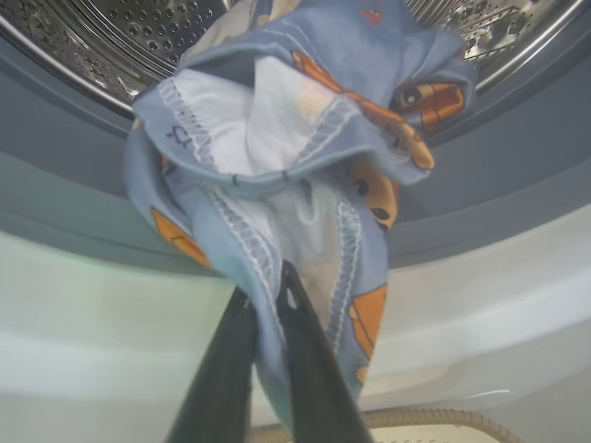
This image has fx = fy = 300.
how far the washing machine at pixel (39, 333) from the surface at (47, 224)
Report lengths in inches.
2.8
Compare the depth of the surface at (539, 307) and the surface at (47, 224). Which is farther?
surface at (539, 307)
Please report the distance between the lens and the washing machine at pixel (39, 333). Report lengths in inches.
5.0
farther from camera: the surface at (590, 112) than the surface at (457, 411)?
No
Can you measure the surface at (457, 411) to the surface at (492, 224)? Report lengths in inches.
8.4
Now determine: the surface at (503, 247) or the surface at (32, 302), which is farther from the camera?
surface at (503, 247)
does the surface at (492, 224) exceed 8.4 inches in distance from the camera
No
